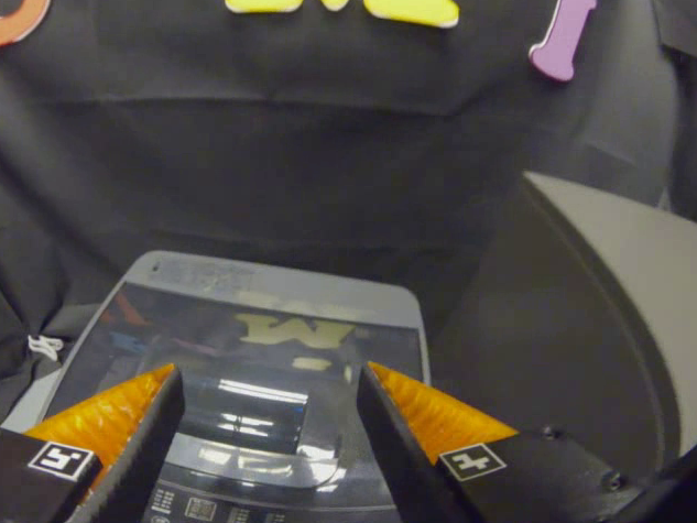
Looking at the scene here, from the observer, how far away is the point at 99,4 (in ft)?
1.02

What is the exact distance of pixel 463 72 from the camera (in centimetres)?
49.4

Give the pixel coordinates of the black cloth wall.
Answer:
(246, 130)

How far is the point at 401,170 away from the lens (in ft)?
2.04

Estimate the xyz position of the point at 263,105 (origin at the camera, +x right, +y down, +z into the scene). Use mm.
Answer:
(-128, -288, 506)

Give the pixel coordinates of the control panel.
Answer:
(251, 516)

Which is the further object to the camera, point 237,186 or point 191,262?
point 237,186

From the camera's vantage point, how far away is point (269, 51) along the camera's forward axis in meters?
0.44

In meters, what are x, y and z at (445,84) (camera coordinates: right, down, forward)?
(0.179, -0.329, 0.509)

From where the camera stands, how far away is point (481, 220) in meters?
0.72

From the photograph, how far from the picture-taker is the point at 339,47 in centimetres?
45.0

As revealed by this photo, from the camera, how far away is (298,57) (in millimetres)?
455

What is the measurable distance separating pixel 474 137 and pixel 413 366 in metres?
0.47

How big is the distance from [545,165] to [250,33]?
2.065ft

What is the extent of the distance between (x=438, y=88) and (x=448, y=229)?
33.3 cm

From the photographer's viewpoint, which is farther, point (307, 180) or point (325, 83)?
point (307, 180)

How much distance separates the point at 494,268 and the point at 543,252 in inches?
2.93

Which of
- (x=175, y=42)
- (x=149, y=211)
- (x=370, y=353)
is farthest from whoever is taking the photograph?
(x=149, y=211)

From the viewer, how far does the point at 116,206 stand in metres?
0.61
